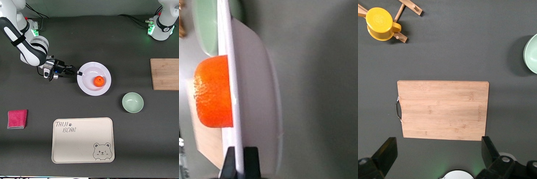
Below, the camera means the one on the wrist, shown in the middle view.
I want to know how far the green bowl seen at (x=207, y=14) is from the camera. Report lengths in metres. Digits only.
0.517
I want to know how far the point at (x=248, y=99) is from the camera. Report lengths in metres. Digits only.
0.161
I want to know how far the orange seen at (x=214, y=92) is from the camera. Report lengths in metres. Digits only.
0.184
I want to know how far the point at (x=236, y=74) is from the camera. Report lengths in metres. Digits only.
0.155
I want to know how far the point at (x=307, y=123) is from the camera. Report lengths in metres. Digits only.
0.356
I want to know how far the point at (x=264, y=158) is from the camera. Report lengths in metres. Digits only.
0.166
